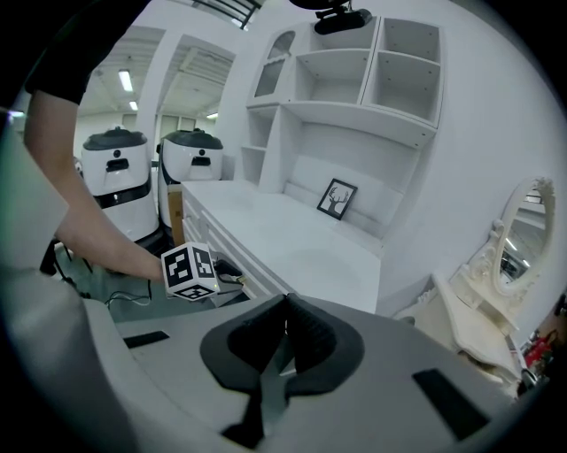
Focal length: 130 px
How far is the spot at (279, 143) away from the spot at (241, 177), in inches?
Around 15.6 inches, point to point.
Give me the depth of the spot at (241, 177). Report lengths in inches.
I'd estimate 37.1 inches.
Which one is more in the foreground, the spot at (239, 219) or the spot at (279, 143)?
The spot at (239, 219), it seems.
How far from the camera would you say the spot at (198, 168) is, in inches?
Roughly 39.0 inches from the viewpoint.
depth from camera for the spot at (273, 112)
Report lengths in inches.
Around 26.7 inches.
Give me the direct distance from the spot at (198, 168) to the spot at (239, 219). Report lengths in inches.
The distance is about 37.7 inches.
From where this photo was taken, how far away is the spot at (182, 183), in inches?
I'd say 25.4 inches.
